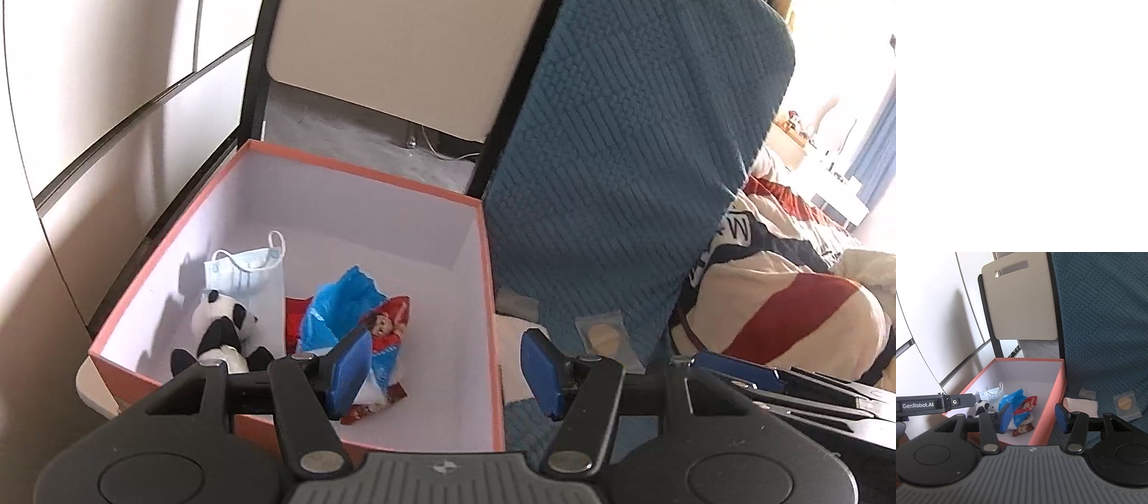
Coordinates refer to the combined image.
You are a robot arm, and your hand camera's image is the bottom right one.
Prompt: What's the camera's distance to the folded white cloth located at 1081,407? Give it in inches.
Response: The folded white cloth located at 1081,407 sits about 16.4 in away.

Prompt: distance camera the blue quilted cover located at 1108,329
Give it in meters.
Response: Roughly 0.351 m from the viewpoint.

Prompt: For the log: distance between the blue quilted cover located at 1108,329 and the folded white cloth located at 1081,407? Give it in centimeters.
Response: 25.6 cm or so.

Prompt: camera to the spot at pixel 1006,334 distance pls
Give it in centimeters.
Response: The camera is 58.3 cm from the spot at pixel 1006,334.

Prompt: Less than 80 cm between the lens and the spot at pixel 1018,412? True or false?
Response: True

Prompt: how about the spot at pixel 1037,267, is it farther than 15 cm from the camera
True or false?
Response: True

